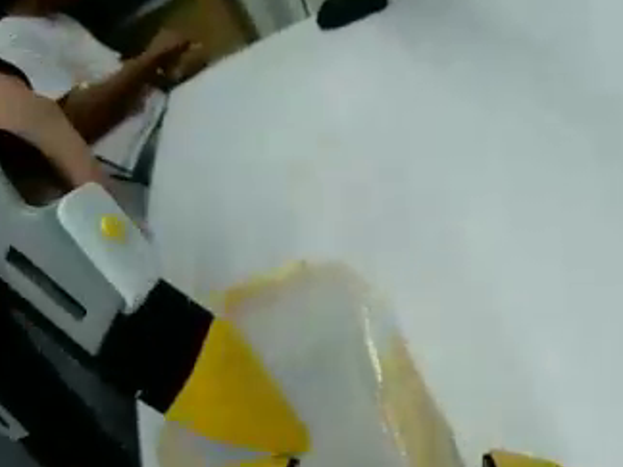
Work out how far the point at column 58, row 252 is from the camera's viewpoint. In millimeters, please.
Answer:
~80 mm.
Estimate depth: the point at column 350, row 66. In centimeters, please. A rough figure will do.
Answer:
~41 cm.
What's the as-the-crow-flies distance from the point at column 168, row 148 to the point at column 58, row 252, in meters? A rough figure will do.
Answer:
~0.42 m.
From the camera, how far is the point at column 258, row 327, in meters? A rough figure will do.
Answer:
~0.26 m.
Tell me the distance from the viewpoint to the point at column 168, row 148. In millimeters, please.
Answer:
~472 mm.
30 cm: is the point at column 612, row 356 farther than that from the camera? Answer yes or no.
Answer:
No.
